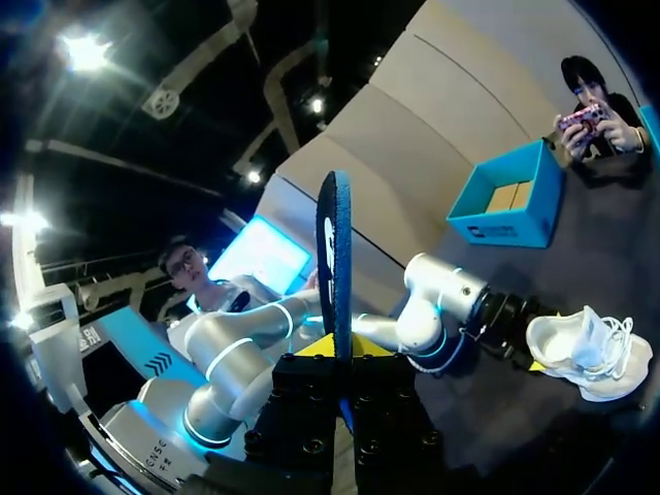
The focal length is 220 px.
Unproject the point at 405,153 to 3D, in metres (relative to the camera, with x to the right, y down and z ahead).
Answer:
(0.633, -1.041, 2.015)

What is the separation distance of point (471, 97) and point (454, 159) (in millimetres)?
753

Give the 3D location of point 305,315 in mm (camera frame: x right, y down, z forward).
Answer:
(-113, 179, 610)

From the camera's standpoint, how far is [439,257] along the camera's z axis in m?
0.882

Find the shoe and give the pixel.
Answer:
(590,352)

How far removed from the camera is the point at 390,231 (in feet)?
6.363

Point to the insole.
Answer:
[335, 259]

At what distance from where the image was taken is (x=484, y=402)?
305 mm

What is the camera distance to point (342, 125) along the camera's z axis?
197.9 cm

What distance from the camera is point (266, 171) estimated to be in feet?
17.124

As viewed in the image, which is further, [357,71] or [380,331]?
[357,71]

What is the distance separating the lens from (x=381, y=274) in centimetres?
197.0

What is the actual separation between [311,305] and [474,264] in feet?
1.818

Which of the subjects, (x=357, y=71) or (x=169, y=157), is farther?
(x=357, y=71)

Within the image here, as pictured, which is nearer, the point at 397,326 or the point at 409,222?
the point at 397,326

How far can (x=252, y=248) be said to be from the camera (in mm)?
1755

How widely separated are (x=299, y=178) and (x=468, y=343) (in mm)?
1733

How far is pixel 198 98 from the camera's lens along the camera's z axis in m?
2.374

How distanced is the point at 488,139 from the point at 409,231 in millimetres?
1360
